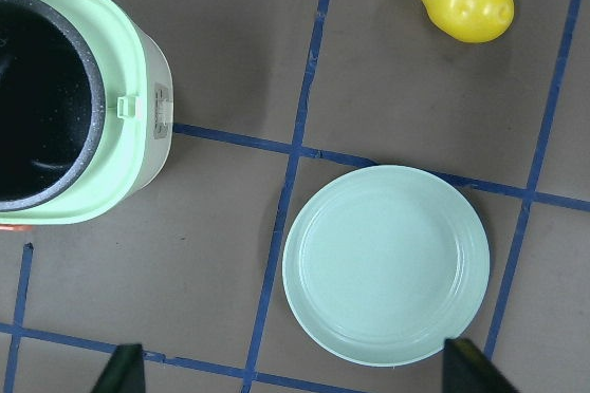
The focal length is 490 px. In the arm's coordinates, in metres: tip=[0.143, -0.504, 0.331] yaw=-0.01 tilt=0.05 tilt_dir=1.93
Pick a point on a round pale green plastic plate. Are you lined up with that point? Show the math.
Round pale green plastic plate: at (386, 259)
Going straight down, the gripper lands at: (273, 217)
Error right in the picture ~ 0.112 m
Error up in the picture ~ -0.044 m
Picture right, in the arm's axes = (cos(yaw), sin(yaw)) = (cos(-0.01), sin(-0.01)) = (1.000, -0.010)
Picture up, in the arm's axes = (-sin(yaw), cos(yaw)) = (0.010, 1.000)
Move = error right * picture right + error up * picture up = 0.112 * (1.000, -0.010) + (-0.044) * (0.010, 1.000) = (0.112, -0.045) m
New position = tip + move = (0.143, -0.504) + (0.112, -0.045) = (0.255, -0.549) m
Distance to move = sqrt(0.112**2 + (-0.045)**2) = 0.121 m
Lined up (within 0.02 m)? 0.121 >= 0.02, so no
